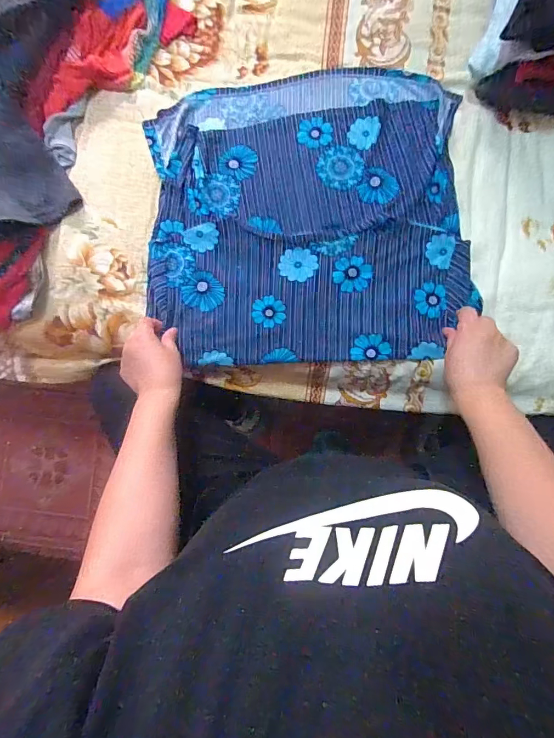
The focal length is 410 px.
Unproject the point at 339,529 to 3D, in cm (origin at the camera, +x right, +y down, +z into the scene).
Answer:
(3.9, 10.1, 25.5)

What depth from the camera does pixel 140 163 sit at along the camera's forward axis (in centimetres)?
58.2

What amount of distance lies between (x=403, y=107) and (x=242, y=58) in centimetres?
24.8

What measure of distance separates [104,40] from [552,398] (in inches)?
31.60

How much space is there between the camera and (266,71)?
59.3cm

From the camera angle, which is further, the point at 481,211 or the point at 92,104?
the point at 92,104

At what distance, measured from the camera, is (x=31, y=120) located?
0.568 metres

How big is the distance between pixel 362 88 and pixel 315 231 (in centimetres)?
21.5

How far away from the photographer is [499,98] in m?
0.547

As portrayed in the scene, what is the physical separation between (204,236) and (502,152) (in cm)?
42.0

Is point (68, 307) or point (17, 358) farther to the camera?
point (17, 358)

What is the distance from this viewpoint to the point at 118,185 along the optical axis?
58.4 cm

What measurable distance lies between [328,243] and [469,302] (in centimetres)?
20.0

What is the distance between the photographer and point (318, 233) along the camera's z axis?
551 mm

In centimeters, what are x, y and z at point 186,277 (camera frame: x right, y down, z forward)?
(-12.5, -12.6, 56.1)

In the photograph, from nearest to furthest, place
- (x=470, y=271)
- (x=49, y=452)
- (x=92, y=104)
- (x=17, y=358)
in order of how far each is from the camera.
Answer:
(x=470, y=271), (x=92, y=104), (x=17, y=358), (x=49, y=452)

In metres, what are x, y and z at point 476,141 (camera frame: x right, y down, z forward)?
(0.271, -0.309, 0.552)

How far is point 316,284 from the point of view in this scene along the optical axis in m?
0.548

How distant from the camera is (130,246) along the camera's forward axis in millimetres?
575

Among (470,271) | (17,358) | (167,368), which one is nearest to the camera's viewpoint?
(167,368)

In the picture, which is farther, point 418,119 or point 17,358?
point 17,358

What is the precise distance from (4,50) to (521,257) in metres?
0.737

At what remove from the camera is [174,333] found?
1.832 ft
